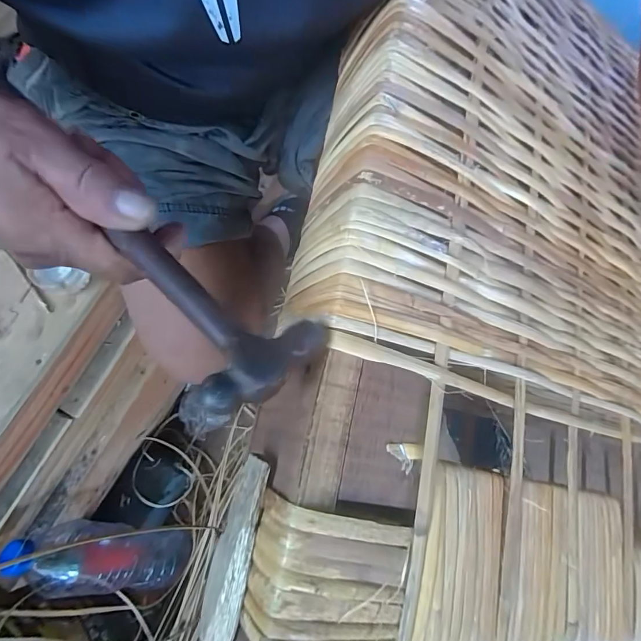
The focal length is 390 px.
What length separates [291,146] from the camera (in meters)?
0.383

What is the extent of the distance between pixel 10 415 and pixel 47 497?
0.476 feet

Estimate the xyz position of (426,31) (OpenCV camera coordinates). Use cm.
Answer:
(5.7, -15.6, 21.4)

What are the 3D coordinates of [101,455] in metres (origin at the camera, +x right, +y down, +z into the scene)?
(-0.281, 0.173, 0.493)

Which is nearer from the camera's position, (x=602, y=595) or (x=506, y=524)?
(x=506, y=524)

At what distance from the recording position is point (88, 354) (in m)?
0.451

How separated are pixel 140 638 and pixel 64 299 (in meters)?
0.527

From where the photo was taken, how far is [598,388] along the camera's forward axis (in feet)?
0.803

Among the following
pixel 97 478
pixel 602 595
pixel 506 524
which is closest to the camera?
pixel 506 524

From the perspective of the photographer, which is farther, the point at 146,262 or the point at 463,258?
the point at 463,258

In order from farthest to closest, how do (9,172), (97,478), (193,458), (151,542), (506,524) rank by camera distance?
(193,458)
(151,542)
(97,478)
(506,524)
(9,172)

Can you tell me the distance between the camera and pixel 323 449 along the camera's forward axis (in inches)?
6.16

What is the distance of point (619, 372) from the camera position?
26.1 cm

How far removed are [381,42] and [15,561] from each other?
53.9 centimetres

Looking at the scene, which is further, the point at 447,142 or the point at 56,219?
the point at 447,142

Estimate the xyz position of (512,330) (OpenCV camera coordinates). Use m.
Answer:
(0.104, 0.006, 0.215)

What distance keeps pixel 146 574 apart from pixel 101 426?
8.60 inches

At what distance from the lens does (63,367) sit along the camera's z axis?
1.379 ft

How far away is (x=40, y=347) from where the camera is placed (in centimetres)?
39.9

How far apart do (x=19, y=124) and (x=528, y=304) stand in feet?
0.835

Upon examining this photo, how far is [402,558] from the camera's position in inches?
6.35

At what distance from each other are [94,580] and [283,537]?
0.438 meters

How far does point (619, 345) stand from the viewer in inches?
10.48
